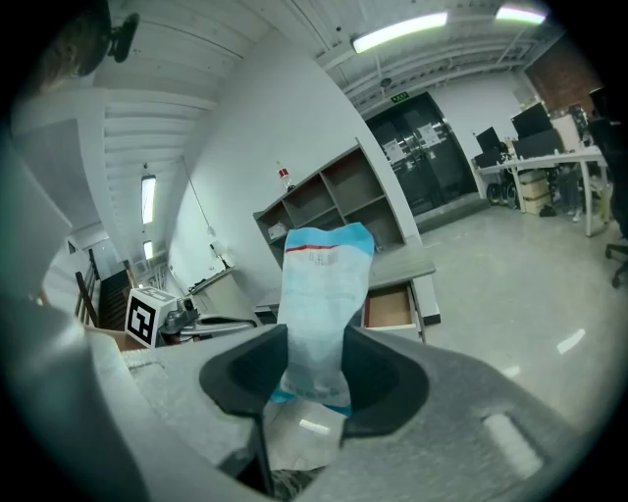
Prompt: How far off is the drawer located at (391,308) from whoever took this picture?
A) 78.4 in B) 21.3 in C) 40.9 in
Response: B)

Prompt: How much is the distance from the drawer located at (391,308) to the packet located at (324,294)?
A) 22.3 in B) 34.6 in C) 53.7 in D) 14.4 in
Response: A)

Prompt: Checking: how far is the packet located at (324,294) from my camera right now?
A) 1.9 in B) 4.1 in
Response: B)

Prompt: Is it more than 30 in from the camera to the point at (193,198)?
A) No B) Yes
Response: B)

Prompt: distance from camera to the point at (331,261)?
A) 2.0 in B) 1.0 in C) 4.3 in D) 0.5 in
Response: C)

Prompt: depth of the point at (387,293)
A) 7.6 in B) 13.4 in C) 23.5 in
Response: C)

Prompt: Let me check the distance from the point at (193,198) to the point at (437,252).
A) 97.2 in B) 136.6 in C) 192.0 in D) 269.9 in
Response: B)

